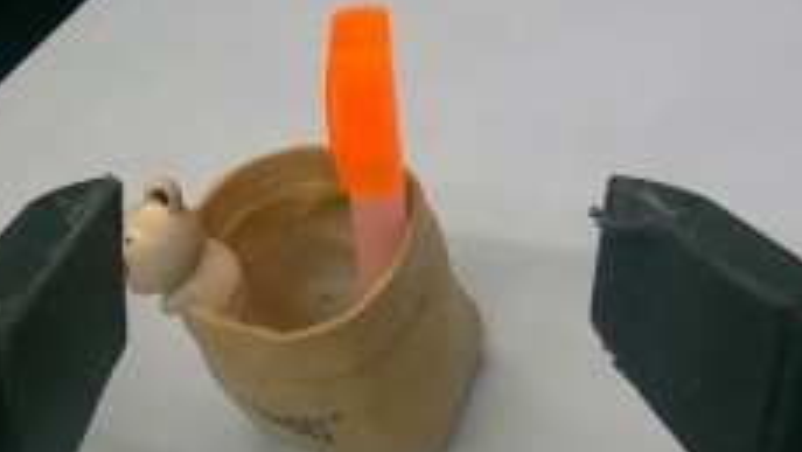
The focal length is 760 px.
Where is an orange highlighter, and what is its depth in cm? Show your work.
Location: (358, 68)
Edges: (333, 150), (396, 144)
Span in the image = sqrt((396 - 333)^2 + (150 - 144)^2) = 63 px
Real span ≈ 1.4 cm
Depth = focal length * real span / span in the image = 760 * 1.4 / 63 = 16.9 cm
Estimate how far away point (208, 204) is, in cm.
23.1
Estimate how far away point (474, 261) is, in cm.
27.2
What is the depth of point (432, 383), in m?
0.207
